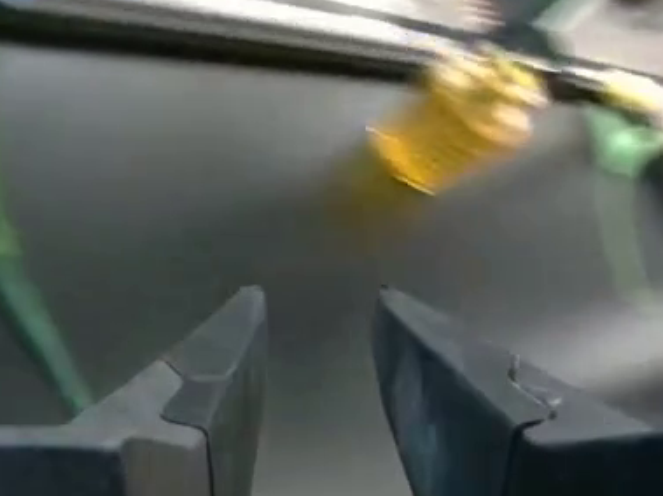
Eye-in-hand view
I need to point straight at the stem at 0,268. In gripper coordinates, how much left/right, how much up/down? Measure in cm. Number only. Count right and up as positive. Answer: -13.1, -5.3
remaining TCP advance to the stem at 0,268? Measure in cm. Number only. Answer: 13.0
